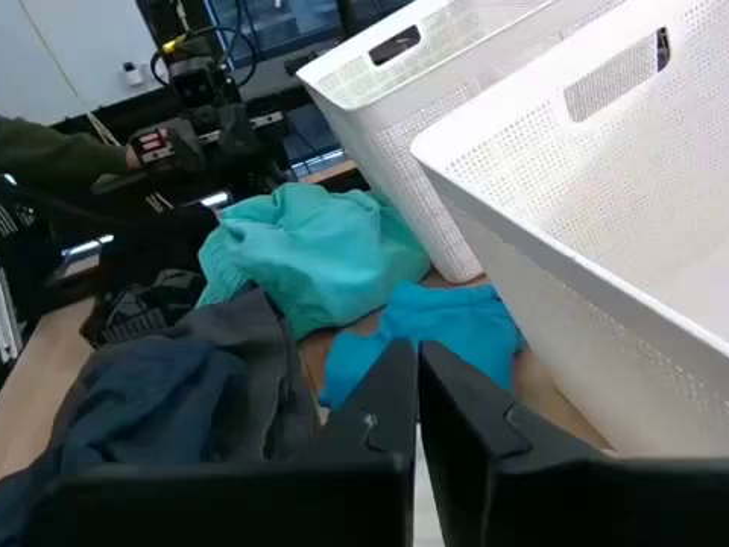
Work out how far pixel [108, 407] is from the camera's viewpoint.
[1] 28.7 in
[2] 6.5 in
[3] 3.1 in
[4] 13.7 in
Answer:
4
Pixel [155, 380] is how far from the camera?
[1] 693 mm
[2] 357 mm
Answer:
2
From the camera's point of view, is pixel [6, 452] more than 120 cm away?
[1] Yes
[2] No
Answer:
2
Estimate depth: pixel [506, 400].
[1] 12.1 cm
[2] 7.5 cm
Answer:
2
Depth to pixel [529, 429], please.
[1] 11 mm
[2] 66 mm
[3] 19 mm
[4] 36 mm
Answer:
2
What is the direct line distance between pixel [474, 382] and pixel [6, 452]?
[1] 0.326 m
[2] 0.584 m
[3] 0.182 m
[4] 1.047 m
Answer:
2
